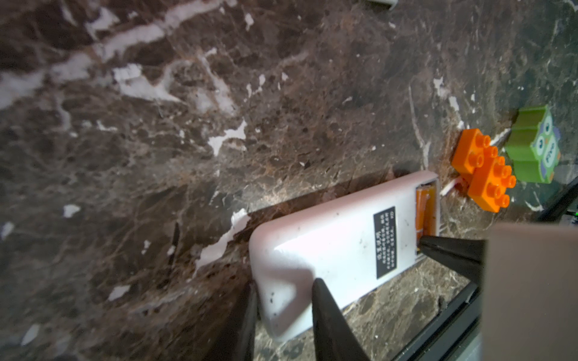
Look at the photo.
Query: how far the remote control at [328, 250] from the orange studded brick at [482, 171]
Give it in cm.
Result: Going straight from the remote control at [328, 250] to the orange studded brick at [482, 171] covers 15.2 centimeters.
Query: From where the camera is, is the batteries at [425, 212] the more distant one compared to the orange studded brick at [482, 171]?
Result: no
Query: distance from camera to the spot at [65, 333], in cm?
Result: Measured from the camera, the spot at [65, 333] is 7.4 centimeters away.
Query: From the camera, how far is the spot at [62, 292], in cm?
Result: The camera sees the spot at [62, 292] at a depth of 7.2 centimeters.
